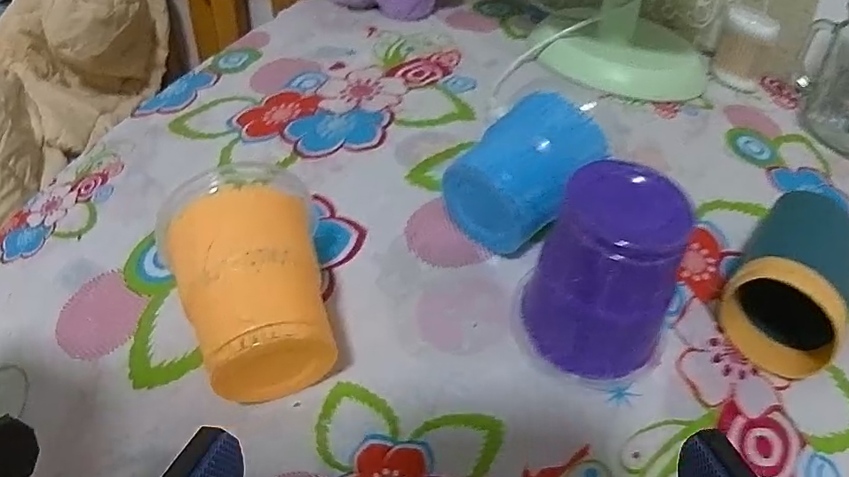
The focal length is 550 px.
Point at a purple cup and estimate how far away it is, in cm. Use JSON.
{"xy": [606, 268], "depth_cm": 19.5}
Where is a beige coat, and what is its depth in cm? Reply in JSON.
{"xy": [20, 117], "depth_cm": 43.6}
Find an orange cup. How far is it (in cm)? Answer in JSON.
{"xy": [251, 286], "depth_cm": 19.4}
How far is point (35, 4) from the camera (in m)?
0.48
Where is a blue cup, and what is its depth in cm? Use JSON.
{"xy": [518, 184], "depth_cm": 25.4}
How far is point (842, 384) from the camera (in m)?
0.24
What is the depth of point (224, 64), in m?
0.43
